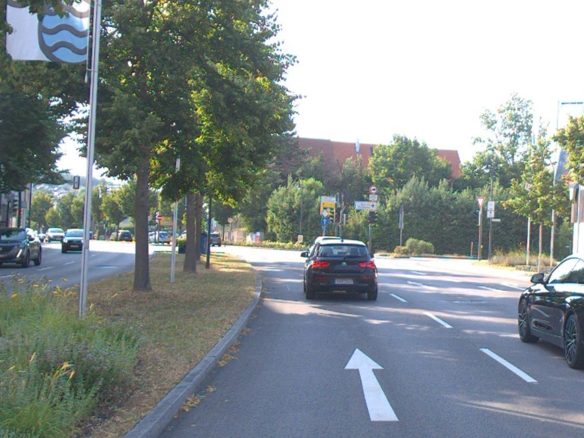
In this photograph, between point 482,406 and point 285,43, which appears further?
point 285,43

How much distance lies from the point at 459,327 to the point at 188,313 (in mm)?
4773

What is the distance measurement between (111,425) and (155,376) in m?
2.09

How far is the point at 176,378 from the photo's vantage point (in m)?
8.93

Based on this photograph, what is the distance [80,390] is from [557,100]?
37.9 m

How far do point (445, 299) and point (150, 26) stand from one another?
9.61 meters

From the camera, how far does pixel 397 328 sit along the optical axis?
50.0 ft

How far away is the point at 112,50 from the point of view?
17476 mm

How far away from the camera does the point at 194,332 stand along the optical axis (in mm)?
13006

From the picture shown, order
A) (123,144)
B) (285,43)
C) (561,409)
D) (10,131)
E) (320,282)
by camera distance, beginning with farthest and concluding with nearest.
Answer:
(10,131) > (320,282) > (285,43) > (123,144) > (561,409)

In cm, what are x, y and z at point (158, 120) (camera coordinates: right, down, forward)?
(-247, -175, 1698)

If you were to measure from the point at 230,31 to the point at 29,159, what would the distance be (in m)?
31.0

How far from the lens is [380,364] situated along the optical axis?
10.8 meters

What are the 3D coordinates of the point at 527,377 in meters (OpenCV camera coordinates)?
(2.64, 1.70, 9.76)

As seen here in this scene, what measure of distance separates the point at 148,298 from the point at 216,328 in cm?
534

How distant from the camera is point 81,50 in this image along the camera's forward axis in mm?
14510

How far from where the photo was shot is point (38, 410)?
20.1 ft

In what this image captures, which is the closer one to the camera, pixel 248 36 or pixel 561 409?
pixel 561 409

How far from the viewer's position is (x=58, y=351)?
778 centimetres

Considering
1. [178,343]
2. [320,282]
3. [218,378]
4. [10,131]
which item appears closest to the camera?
[218,378]

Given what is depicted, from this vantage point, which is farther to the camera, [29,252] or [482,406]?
[29,252]

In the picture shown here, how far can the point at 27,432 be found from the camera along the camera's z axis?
236 inches

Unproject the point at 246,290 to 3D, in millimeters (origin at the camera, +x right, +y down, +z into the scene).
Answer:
(-1126, 1722, 22520)
